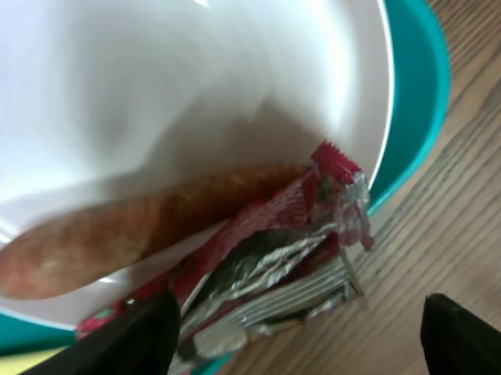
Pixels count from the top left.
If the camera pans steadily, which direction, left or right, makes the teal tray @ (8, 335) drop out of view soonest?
right

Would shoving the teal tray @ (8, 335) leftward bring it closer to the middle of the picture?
no

